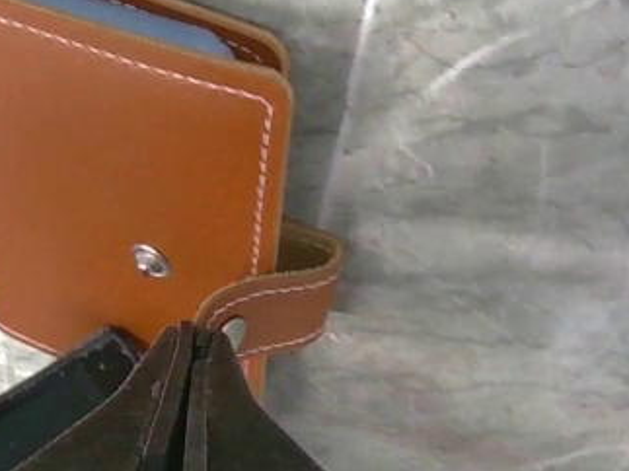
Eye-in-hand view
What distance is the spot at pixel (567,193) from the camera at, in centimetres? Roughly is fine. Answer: approx. 14 cm
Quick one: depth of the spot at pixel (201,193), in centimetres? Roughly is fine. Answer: approx. 15 cm
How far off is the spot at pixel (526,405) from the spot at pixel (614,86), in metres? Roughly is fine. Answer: approx. 0.07 m
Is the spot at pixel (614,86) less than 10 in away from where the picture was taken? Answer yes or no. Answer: yes
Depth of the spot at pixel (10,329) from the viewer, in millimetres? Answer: approx. 214 mm
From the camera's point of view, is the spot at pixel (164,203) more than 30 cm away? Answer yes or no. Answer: no
